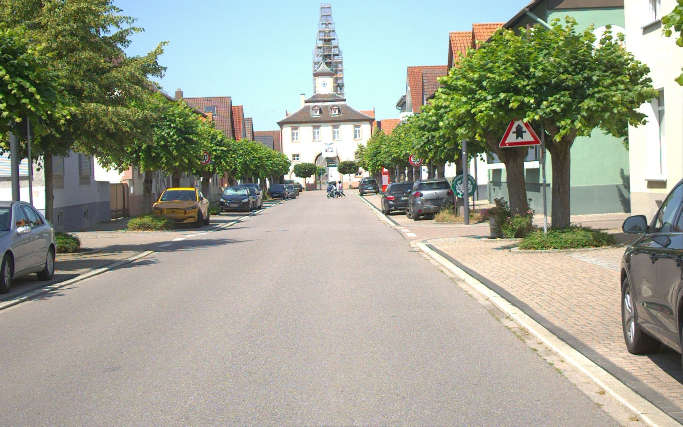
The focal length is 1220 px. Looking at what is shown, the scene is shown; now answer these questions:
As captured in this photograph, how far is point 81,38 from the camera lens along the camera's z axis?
28.0m

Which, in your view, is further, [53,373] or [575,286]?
[575,286]

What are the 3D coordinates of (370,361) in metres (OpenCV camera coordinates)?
(0.28, 1.32, 10.62)

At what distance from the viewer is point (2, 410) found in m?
8.77

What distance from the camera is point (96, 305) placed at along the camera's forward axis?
16402mm

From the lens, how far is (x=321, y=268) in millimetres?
22222

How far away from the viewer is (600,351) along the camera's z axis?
1096cm

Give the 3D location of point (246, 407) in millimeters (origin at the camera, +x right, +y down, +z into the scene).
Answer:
(-640, 1365, 8435)

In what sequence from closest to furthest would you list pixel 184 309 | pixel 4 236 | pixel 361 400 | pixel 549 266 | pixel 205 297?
pixel 361 400
pixel 184 309
pixel 205 297
pixel 4 236
pixel 549 266

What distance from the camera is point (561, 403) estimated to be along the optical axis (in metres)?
8.70

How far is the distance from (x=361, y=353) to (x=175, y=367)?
175 cm

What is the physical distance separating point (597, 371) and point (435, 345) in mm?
2192

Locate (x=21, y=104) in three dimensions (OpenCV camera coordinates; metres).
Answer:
(-5.98, -1.97, 22.94)

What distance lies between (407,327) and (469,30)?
2405 inches

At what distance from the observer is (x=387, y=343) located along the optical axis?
1179 cm

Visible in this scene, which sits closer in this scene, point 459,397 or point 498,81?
point 459,397

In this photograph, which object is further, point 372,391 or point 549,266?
point 549,266

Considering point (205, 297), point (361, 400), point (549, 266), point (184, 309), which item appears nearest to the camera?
point (361, 400)

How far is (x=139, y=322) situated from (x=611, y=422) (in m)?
7.28

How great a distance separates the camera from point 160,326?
533 inches

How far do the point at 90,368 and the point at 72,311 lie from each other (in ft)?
17.4

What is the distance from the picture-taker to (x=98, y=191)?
50.4 metres

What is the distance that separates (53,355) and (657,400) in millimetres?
5717
